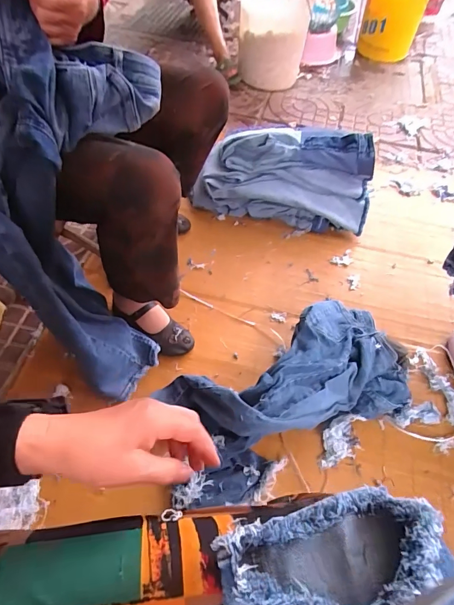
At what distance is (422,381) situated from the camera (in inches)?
33.38

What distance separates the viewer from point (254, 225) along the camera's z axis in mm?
1172

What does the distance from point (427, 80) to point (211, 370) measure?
177.3cm

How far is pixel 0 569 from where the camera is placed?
0.28 metres

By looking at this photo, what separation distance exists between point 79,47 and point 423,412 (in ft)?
2.88

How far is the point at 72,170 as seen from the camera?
616 mm

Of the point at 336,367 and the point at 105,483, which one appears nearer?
the point at 105,483

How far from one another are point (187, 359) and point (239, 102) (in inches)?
47.07

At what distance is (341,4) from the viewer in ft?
5.55

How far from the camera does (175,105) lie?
2.757 feet

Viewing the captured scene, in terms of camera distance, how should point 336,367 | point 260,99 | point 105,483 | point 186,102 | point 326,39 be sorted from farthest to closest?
point 326,39, point 260,99, point 186,102, point 336,367, point 105,483

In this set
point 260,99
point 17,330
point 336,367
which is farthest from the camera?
point 260,99

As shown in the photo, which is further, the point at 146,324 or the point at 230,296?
the point at 230,296

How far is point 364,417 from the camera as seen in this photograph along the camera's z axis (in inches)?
30.73

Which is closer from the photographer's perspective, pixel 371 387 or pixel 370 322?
pixel 371 387

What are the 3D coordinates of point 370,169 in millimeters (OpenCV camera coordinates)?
(401, -364, 1077)

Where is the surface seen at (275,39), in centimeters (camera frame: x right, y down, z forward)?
(19.5, -101.7, 156.9)

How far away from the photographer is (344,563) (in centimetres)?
23.0

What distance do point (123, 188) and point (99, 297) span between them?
34.1 cm

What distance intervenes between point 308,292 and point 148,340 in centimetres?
44.2

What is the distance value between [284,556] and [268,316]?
28.73 inches

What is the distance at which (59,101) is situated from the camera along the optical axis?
0.56 meters

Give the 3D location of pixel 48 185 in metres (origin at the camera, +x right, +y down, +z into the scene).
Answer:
(-0.259, -0.168, 0.585)
